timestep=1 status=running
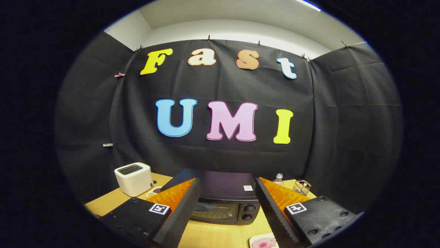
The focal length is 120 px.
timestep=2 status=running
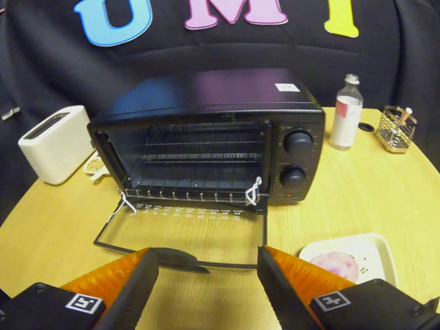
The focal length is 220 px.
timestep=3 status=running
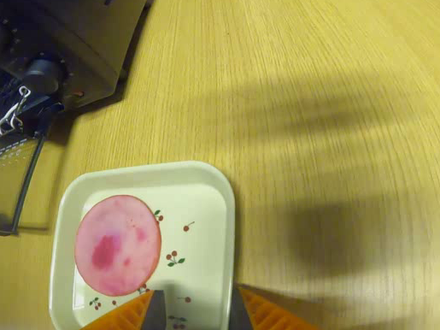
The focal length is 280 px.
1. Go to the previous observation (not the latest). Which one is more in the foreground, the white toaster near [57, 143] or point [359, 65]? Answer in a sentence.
Depth-wise, of the white toaster near [57, 143] and point [359, 65], the nearer is the white toaster near [57, 143].
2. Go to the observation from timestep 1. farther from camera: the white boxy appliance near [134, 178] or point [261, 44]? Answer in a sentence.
Of the pair the white boxy appliance near [134, 178] and point [261, 44], the one farther out is point [261, 44].
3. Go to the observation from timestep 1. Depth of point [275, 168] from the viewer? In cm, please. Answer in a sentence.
The scene depth at point [275, 168] is 87.6 centimetres.
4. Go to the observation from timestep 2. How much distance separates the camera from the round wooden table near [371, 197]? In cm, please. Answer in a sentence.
From the look of it, the round wooden table near [371, 197] is 33.7 centimetres from the camera.
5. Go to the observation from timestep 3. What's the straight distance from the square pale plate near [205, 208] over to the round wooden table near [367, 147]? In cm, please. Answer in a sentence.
The square pale plate near [205, 208] and the round wooden table near [367, 147] sit about 11.2 centimetres from each other.
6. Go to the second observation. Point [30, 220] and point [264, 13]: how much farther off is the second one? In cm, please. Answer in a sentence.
Relative to point [30, 220], point [264, 13] is further back by 18.3 centimetres.
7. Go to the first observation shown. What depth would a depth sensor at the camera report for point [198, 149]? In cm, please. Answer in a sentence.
The distance from the camera to point [198, 149] is 86.2 centimetres.
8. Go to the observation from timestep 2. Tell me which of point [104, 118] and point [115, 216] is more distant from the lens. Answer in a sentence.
As for point [104, 118] and point [115, 216], the farther away is point [115, 216].
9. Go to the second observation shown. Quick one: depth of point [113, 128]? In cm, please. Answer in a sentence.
Relative to the camera, point [113, 128] sits at a depth of 28.1 centimetres.
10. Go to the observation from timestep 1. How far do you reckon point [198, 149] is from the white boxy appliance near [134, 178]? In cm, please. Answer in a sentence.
The estimated distance from the white boxy appliance near [134, 178] to point [198, 149] is 52.1 centimetres.
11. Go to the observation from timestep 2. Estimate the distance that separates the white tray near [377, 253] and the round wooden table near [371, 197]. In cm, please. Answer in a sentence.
The segment joining the white tray near [377, 253] and the round wooden table near [371, 197] has a length of 13.5 centimetres.
